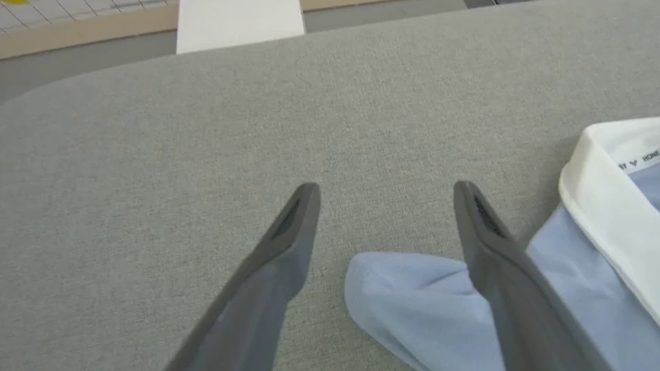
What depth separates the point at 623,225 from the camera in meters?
0.177

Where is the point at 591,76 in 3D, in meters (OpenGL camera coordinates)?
(0.219, 0.091, -0.255)

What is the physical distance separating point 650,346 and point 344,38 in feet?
1.049

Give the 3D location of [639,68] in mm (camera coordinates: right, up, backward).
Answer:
(266, 101, -254)

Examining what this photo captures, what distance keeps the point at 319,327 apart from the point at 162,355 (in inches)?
3.64

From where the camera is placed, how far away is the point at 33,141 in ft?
0.973

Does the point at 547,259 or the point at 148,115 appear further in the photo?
the point at 148,115

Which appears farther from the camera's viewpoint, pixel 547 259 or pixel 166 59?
pixel 166 59

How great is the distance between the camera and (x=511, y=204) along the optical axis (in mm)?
217

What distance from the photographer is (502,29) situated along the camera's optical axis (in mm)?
295

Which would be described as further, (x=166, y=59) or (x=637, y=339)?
(x=166, y=59)

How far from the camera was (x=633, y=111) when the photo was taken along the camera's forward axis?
0.236m

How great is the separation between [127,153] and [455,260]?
0.247m

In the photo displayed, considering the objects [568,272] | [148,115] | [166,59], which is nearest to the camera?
[568,272]

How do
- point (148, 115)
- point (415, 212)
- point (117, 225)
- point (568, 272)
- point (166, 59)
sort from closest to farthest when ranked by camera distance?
point (568, 272) → point (415, 212) → point (117, 225) → point (148, 115) → point (166, 59)

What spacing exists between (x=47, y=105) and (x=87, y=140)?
0.072 m

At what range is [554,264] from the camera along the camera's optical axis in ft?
0.578

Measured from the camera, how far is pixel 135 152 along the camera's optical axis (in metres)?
0.272

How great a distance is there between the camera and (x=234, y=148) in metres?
0.262

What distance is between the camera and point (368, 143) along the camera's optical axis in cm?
24.9

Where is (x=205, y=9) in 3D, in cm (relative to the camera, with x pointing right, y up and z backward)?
(-23.5, 33.4, -65.5)

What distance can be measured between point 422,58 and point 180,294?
0.255 m

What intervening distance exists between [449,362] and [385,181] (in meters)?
0.116
